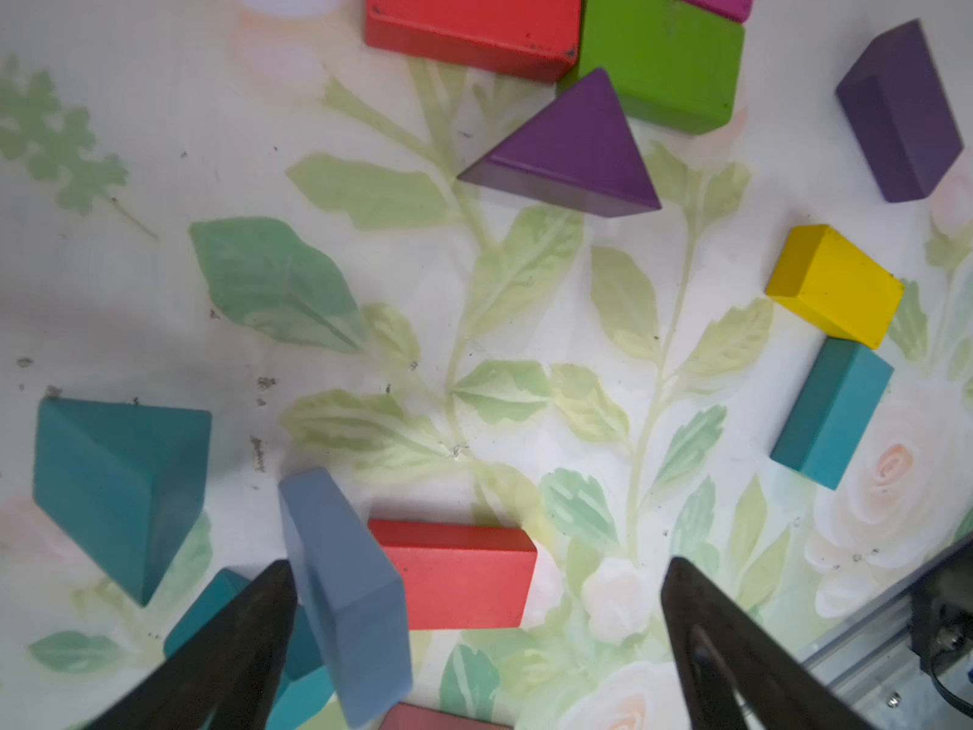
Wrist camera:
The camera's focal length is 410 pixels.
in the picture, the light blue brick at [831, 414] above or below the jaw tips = above
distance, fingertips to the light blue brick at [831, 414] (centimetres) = 18.1
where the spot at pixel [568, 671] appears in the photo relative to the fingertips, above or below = below
